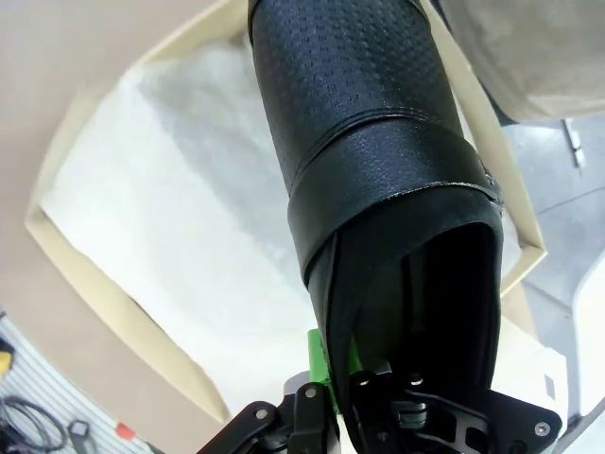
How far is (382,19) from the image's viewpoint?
9.8 centimetres

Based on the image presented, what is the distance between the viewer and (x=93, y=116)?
0.214m

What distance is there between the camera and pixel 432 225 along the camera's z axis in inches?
3.16

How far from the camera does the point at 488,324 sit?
0.349 ft

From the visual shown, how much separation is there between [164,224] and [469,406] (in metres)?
0.242

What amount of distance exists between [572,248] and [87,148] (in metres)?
1.996

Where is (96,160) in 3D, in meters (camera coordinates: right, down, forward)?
(-0.171, -0.060, 0.242)

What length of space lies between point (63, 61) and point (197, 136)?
224mm

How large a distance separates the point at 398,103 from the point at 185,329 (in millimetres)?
333

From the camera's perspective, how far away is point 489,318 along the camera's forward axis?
10.6 centimetres

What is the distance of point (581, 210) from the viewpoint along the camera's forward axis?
53.85 inches

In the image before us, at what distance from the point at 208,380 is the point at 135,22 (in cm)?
43.1

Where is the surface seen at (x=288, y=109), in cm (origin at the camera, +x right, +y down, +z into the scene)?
(-0.5, -4.0, 10.6)

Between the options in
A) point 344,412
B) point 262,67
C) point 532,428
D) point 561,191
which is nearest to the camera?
point 532,428

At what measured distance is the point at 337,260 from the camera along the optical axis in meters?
0.088

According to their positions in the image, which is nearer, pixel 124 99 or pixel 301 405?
pixel 301 405

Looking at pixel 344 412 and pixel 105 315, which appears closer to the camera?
pixel 344 412

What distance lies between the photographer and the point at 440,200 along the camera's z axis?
8.0 cm

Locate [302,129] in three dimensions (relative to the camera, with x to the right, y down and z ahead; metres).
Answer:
(-0.001, -0.032, 0.101)

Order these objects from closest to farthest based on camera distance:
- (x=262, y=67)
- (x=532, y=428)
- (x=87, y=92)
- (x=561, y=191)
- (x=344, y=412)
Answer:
(x=532, y=428) < (x=344, y=412) < (x=262, y=67) < (x=87, y=92) < (x=561, y=191)

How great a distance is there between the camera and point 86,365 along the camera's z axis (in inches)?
15.16

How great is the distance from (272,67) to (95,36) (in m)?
0.293

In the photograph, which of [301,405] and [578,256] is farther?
[578,256]
